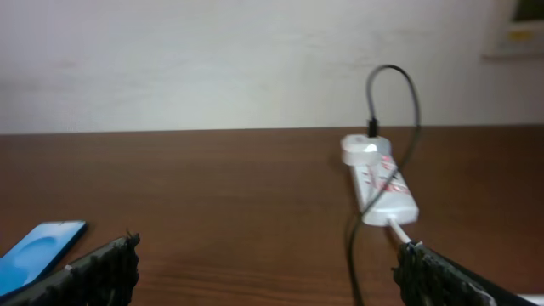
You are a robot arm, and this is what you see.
Prompt: fingertips to the phone, forward component along the gripper's axis only in cm? Just the number.
Response: 17.3

Prompt: How far does the phone sit to either side of the jaws in cm? Just the number. Count right as positive.
Response: -28.7

Prompt: Looking at the wrist camera feed, what's the up/down separation between the phone and the gripper's pointing line in cm? Just the number. Use signs: + is down.
Response: +18.1

